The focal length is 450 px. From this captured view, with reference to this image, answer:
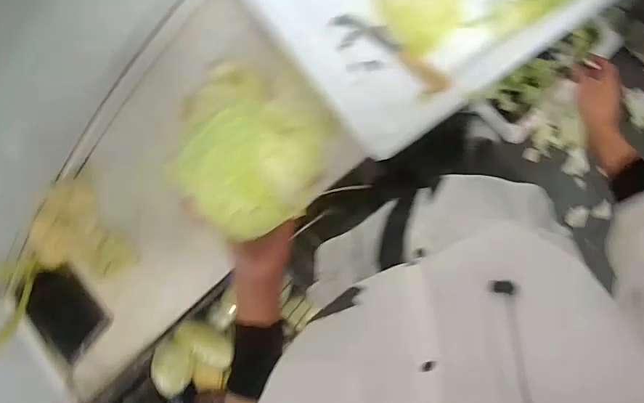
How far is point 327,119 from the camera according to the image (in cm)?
70.5

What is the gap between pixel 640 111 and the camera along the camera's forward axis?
45.88 inches

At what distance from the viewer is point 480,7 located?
0.594 meters

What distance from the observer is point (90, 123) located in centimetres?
84.8

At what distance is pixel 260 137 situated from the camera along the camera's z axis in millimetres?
368

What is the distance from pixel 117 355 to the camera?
41.97 inches

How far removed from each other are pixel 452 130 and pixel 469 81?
4.871 ft

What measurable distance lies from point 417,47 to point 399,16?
0.057 metres

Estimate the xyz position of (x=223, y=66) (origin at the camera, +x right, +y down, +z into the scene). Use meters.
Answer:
(-0.175, -0.235, 0.746)

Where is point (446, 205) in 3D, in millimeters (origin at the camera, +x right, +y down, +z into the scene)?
(150, 4, 528)

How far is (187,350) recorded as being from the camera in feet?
3.859

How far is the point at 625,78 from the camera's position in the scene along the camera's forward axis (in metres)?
1.262

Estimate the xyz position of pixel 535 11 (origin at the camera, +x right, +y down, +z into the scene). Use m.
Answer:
(0.311, -0.290, 0.570)

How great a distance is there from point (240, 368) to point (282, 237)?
0.161 meters

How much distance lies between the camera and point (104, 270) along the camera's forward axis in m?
0.988

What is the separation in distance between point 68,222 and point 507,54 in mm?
1000
